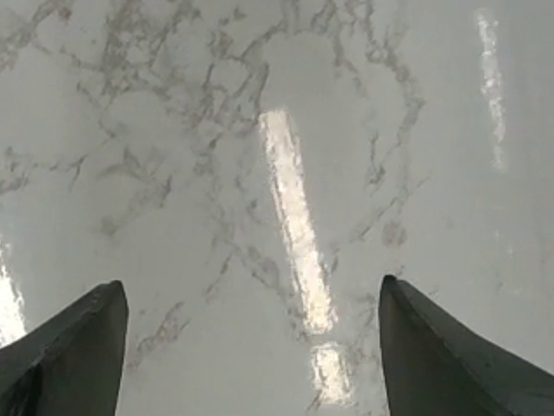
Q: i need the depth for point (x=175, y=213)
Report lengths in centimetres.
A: 30 cm
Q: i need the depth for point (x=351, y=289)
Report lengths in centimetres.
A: 33 cm
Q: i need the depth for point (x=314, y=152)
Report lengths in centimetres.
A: 31 cm
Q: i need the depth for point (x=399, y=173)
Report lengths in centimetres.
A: 33 cm
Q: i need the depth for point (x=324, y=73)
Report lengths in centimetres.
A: 31 cm
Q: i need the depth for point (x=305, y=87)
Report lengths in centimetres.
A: 31 cm
